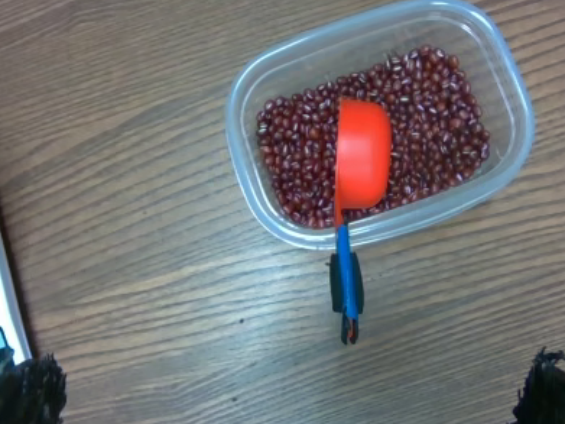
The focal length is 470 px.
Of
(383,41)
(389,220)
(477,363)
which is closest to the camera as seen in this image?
(389,220)

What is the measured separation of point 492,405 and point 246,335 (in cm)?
16.5

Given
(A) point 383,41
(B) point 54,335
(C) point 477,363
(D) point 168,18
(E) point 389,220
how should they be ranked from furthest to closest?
(D) point 168,18 > (B) point 54,335 > (C) point 477,363 > (A) point 383,41 > (E) point 389,220

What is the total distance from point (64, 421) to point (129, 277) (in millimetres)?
106

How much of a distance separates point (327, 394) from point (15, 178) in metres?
0.27

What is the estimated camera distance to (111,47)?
0.35m

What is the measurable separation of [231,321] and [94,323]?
0.315 ft

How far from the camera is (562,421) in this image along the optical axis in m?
0.08

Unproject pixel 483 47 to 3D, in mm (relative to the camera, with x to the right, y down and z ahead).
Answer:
(112, -92, 257)

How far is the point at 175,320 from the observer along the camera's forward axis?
0.32m

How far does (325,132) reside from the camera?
294 mm

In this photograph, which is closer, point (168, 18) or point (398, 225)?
point (398, 225)

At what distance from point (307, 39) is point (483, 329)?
211 mm

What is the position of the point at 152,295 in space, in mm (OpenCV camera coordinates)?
(-89, 58, 325)

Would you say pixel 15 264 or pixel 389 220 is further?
pixel 15 264

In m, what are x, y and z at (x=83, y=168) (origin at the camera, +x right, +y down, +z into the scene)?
(-0.143, -0.031, 0.342)

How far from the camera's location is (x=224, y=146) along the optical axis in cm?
33.3

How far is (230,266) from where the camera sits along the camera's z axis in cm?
32.2

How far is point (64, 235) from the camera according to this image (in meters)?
0.34

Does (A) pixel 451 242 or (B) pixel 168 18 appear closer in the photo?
(A) pixel 451 242

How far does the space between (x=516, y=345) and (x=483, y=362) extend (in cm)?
2.4

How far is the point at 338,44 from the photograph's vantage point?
26.7 cm

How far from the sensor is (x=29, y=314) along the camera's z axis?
1.089ft
